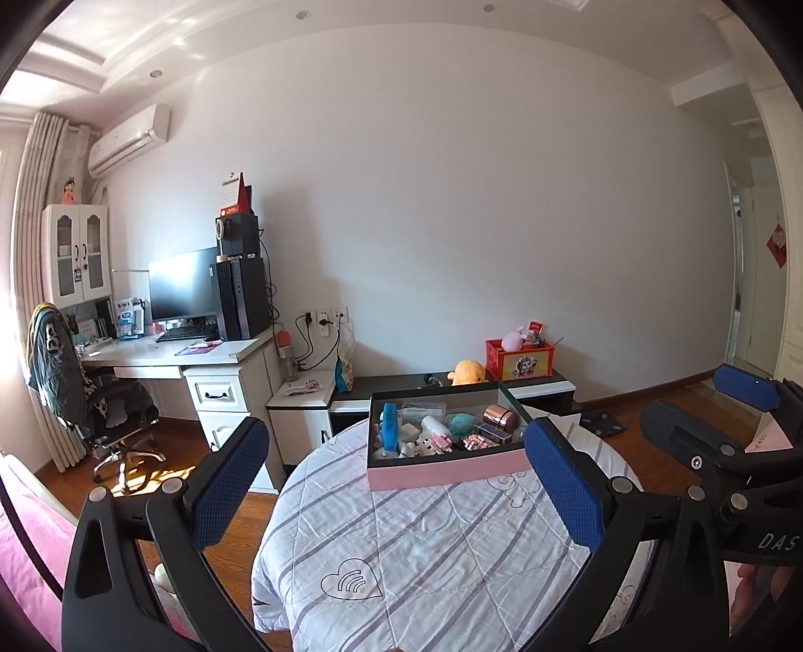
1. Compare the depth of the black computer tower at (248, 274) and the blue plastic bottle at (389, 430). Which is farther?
Depth comparison of the black computer tower at (248, 274) and the blue plastic bottle at (389, 430): the farther is the black computer tower.
